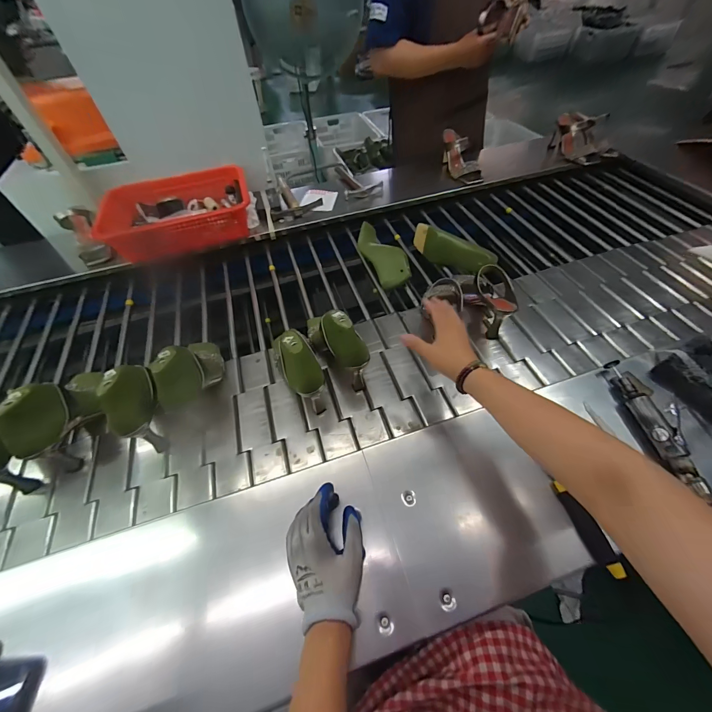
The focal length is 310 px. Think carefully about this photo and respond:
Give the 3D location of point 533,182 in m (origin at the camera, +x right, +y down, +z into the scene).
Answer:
(0.649, -0.636, 1.136)

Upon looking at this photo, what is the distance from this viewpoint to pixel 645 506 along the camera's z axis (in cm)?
26.6

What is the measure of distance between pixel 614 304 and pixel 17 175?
168.1 centimetres

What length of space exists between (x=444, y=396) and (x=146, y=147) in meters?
1.119

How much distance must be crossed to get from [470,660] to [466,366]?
0.377 metres

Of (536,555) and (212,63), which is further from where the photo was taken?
(212,63)

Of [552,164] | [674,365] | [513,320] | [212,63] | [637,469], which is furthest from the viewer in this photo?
[552,164]

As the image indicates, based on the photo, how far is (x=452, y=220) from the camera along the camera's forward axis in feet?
3.339

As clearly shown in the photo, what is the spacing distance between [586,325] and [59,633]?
3.440 feet

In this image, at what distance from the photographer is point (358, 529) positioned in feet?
1.321

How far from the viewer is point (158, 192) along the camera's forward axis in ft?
3.195

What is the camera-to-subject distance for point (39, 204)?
97.8cm

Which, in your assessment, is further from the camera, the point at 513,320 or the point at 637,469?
the point at 513,320

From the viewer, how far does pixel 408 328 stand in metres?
0.722

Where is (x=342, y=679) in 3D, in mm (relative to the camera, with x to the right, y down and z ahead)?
(-14, 345, 331)

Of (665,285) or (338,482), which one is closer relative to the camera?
(338,482)

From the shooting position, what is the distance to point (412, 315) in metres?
0.743

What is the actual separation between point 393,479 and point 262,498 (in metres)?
0.207

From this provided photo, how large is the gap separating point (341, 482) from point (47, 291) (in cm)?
103.1

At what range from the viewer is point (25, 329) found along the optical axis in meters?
0.815

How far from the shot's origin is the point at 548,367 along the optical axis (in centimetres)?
65.2

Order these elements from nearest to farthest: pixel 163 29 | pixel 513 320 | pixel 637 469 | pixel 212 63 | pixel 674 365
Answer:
1. pixel 637 469
2. pixel 674 365
3. pixel 513 320
4. pixel 163 29
5. pixel 212 63

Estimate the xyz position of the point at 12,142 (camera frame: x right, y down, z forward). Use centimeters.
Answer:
(-131.3, -81.7, 118.8)
